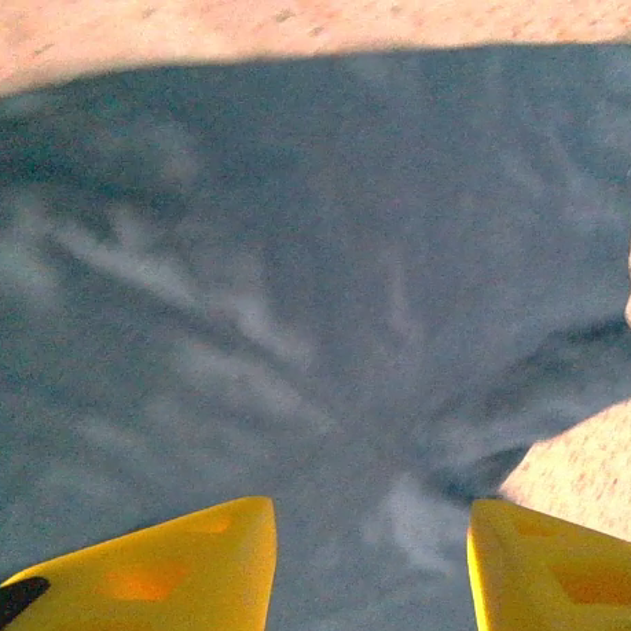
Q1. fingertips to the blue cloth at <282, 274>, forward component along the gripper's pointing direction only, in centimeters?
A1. 9.9 centimeters

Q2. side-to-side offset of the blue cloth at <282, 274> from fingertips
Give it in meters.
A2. Left: 0.030 meters

